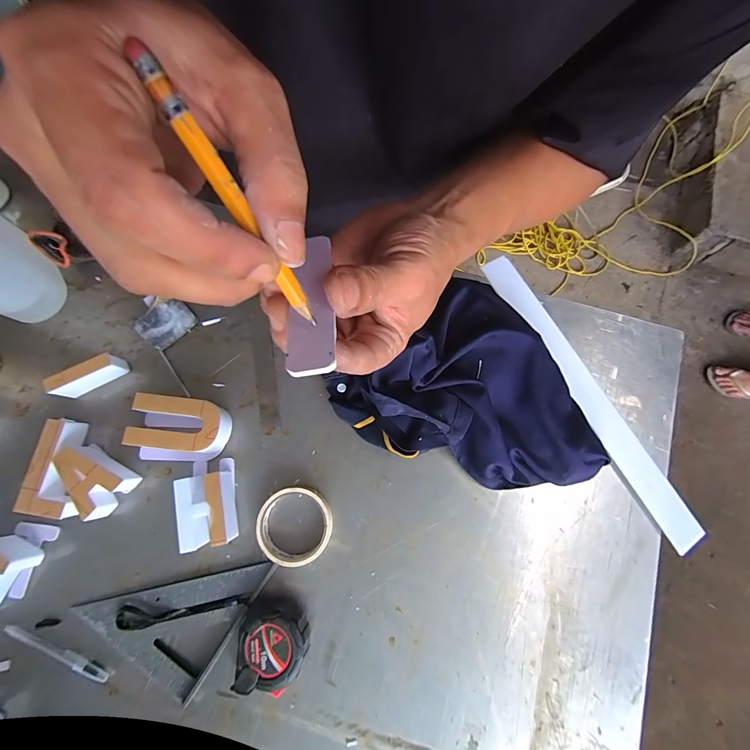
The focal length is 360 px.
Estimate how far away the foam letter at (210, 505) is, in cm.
44.4
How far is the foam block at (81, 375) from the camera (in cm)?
47.8
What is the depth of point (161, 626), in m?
0.419
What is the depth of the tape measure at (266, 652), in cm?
41.8
